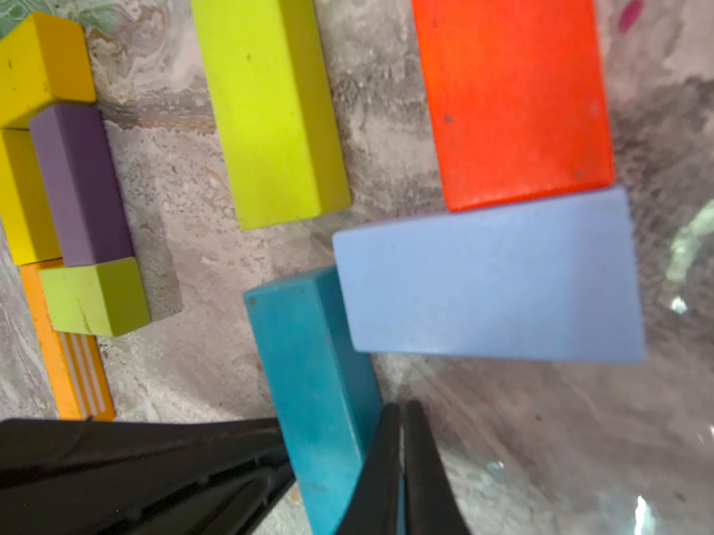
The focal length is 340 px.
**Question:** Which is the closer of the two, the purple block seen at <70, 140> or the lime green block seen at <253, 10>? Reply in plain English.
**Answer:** Of the two, the purple block seen at <70, 140> and the lime green block seen at <253, 10>, the one nearest the camera is the lime green block.

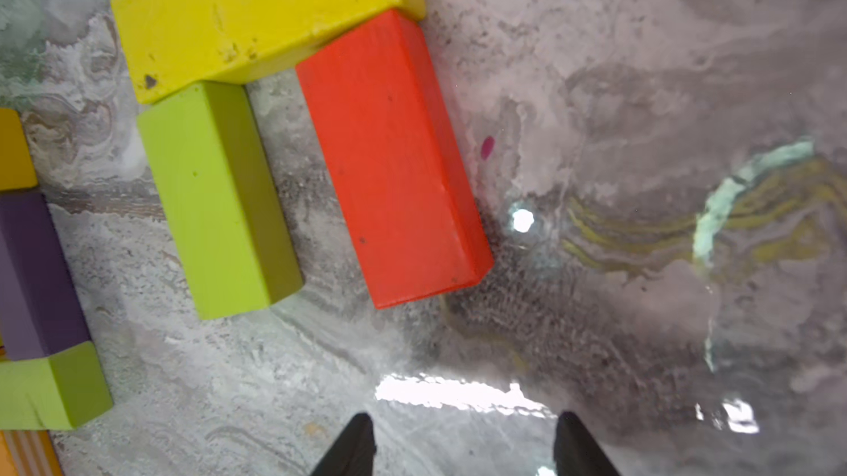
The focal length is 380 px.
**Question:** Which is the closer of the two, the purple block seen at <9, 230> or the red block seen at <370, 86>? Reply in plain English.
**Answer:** Of the two, the purple block seen at <9, 230> and the red block seen at <370, 86>, the one nearest the camera is the red block.

